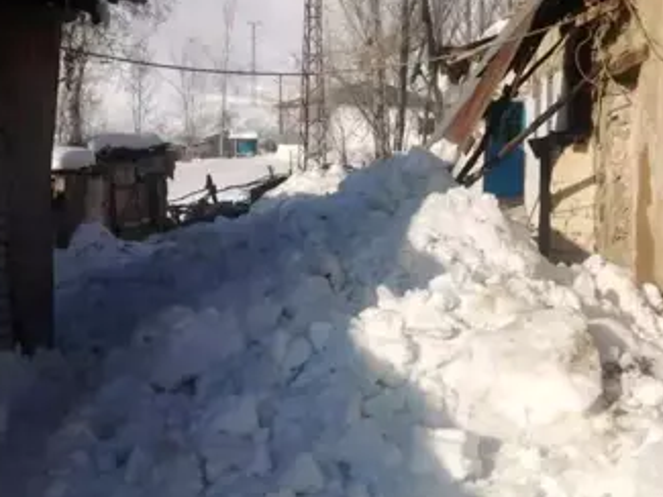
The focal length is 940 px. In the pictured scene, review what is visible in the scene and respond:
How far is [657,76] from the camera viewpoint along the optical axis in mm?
6712

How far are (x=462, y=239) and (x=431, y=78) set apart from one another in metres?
11.6

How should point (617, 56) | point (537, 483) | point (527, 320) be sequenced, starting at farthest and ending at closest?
point (617, 56)
point (527, 320)
point (537, 483)

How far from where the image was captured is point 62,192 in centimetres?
1321

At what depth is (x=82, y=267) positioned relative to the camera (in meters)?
7.23

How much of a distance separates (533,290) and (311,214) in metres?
1.94

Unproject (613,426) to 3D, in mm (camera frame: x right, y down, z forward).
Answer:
(1263, 802, 4126)

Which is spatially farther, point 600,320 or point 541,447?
point 600,320

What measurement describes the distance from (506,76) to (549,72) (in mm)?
3184

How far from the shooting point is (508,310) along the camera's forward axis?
5062mm

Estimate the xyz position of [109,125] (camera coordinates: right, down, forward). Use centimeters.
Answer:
(-1269, -712, 5609)

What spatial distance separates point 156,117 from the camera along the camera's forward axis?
197 feet

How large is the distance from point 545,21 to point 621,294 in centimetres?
330

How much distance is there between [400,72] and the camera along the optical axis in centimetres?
2212

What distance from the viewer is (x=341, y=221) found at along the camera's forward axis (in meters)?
6.65

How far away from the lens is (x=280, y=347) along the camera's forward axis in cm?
508

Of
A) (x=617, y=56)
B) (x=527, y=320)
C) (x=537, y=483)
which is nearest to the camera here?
(x=537, y=483)

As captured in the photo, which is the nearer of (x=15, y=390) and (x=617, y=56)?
(x=15, y=390)

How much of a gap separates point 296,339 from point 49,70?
2.14 m

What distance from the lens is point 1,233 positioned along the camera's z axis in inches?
212

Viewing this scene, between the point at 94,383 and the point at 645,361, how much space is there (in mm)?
2972

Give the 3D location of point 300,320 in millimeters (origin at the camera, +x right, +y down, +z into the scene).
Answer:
(-164, 404, 5317)

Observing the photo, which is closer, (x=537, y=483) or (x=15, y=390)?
(x=537, y=483)
